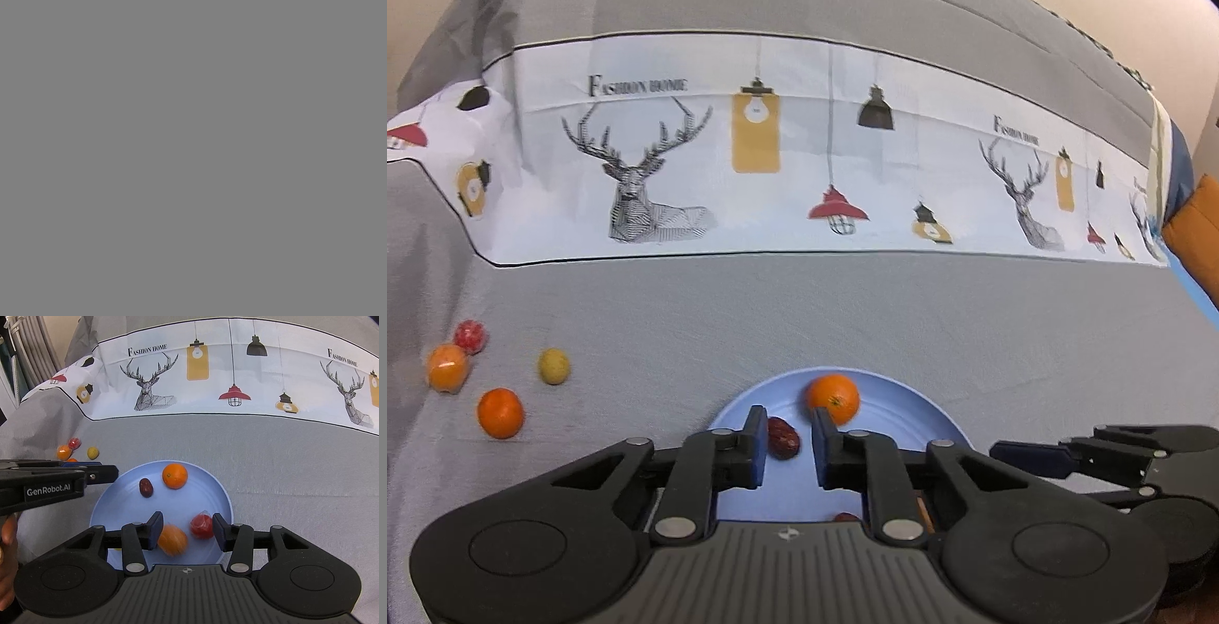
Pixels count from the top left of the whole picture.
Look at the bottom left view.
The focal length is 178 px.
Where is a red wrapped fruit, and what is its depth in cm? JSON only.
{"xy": [201, 527], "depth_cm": 20.6}
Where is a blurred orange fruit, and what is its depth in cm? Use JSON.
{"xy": [172, 541], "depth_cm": 19.7}
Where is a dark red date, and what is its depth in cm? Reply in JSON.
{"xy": [145, 488], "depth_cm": 25.9}
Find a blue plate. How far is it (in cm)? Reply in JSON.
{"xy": [222, 491], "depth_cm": 23.3}
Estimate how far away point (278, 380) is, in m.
0.383
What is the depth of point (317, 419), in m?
0.334
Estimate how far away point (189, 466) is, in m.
0.271
